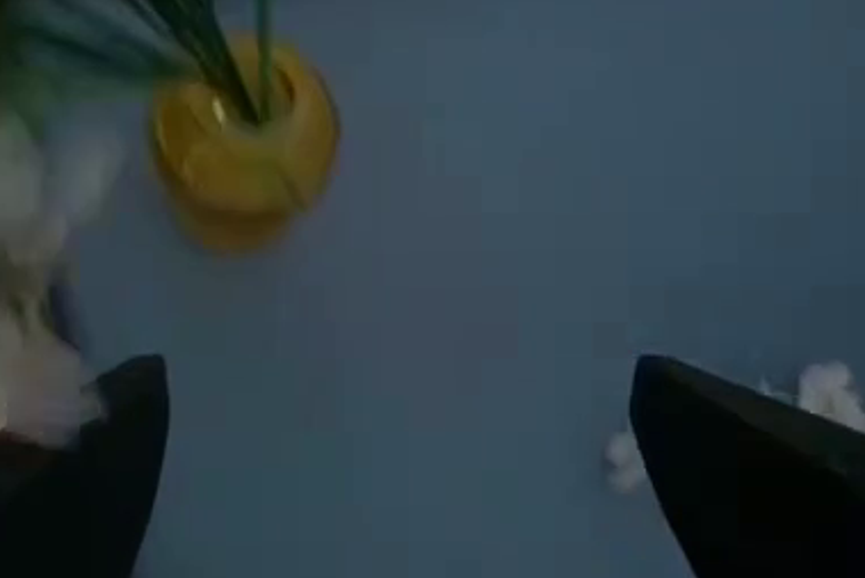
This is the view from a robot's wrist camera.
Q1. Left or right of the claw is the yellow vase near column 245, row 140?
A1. left

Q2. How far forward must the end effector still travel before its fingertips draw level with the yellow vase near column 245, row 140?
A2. 15.8 centimeters

